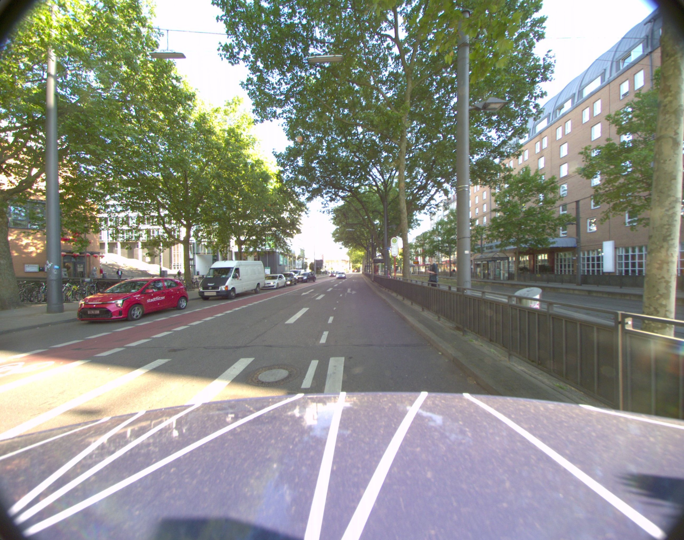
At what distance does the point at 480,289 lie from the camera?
19258 mm

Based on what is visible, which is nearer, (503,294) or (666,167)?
(666,167)

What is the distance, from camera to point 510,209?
22.5 metres

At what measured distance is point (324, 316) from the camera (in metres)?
8.90

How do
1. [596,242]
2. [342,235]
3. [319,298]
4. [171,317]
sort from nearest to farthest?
1. [171,317]
2. [319,298]
3. [596,242]
4. [342,235]

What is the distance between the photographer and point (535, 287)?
17.9 meters

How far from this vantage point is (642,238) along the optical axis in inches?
955

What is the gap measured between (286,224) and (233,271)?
1740 centimetres

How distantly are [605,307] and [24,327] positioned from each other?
71.4ft

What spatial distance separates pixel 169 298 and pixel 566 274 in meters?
44.4

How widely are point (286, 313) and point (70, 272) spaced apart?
1658 inches

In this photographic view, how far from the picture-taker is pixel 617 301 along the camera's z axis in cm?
1210

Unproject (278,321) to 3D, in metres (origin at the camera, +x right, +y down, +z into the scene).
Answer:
(-2.24, 1.69, 8.33)

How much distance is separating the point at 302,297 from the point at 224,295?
14.9 feet

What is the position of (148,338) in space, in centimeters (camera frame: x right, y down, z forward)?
(-528, 178, 651)

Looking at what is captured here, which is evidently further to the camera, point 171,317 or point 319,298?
point 319,298

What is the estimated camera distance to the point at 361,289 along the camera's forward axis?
20.8 metres

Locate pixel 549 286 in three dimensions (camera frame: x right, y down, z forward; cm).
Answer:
(1509, 103, 1755)

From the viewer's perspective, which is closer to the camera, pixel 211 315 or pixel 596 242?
pixel 211 315

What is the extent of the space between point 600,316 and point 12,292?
23.6 metres

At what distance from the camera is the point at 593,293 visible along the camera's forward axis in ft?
44.1

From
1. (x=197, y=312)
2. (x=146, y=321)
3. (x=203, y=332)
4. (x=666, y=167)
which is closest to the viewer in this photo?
(x=666, y=167)

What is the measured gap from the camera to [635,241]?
24885 mm
